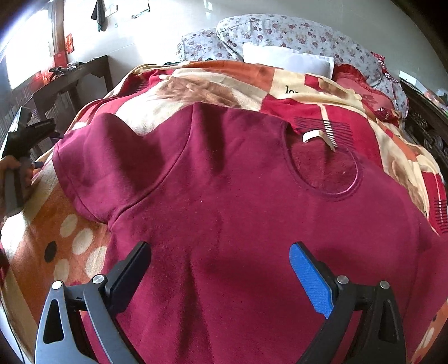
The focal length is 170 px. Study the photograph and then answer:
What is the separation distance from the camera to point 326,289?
2.39 inches

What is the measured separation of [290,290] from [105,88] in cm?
199.4

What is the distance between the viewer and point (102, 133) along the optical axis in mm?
160

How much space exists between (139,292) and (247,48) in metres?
0.876

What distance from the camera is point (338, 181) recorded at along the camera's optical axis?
14.2 cm

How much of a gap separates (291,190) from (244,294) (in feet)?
0.325

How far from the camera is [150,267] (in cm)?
12.0

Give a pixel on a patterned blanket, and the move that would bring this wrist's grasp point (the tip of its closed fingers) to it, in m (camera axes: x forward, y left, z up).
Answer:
(224, 78), offset (0.192, -0.007, 0.290)

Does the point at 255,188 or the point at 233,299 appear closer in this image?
the point at 233,299

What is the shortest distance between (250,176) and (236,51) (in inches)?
31.19

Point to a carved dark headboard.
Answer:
(428, 117)

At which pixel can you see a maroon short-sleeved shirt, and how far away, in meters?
(238, 196), 0.155 meters

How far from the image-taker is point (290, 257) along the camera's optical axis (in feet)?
0.354

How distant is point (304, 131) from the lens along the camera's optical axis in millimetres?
228

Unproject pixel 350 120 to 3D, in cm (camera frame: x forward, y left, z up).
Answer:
(24.5, -25.6, 14.3)

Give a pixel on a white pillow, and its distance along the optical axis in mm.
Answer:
[288, 60], 496 mm

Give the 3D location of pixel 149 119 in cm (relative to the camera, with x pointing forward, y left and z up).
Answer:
(22.6, 10.7, 11.0)

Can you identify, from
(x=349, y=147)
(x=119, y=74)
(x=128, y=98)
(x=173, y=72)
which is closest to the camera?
(x=349, y=147)

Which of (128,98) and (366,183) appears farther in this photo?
(128,98)

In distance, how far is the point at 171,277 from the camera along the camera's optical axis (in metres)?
0.118

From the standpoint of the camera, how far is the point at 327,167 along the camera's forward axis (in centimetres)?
14.9
